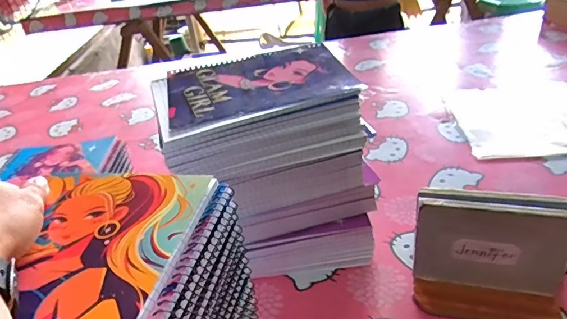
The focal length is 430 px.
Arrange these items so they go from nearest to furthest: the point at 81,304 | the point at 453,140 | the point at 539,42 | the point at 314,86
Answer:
the point at 81,304 < the point at 314,86 < the point at 453,140 < the point at 539,42

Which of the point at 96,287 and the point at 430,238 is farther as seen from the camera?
the point at 430,238

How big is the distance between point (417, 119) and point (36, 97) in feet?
3.234

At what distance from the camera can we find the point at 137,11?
205.0 centimetres

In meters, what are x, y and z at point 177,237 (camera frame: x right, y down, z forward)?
(-0.067, 0.050, 0.271)

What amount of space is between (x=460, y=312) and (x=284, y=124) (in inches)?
10.84

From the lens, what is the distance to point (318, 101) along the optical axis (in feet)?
1.368

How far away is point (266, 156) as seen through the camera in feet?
1.394

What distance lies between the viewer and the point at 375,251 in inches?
21.38

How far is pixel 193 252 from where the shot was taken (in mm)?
268

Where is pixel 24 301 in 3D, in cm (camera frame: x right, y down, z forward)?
(-14.9, 8.2, 24.5)

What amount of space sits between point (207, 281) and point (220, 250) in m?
0.025

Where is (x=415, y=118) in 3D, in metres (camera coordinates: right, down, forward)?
(0.251, -0.077, 0.810)

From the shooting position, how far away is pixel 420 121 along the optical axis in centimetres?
78.4

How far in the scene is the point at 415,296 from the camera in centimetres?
47.9

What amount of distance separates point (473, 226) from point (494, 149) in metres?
0.334

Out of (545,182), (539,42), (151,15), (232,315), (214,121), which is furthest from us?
(151,15)

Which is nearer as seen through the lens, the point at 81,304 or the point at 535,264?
the point at 81,304

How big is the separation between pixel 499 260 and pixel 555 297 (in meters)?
0.075

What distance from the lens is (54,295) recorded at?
9.65 inches

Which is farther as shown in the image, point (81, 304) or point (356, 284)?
point (356, 284)

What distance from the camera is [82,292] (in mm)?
244

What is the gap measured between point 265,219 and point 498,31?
3.461 feet
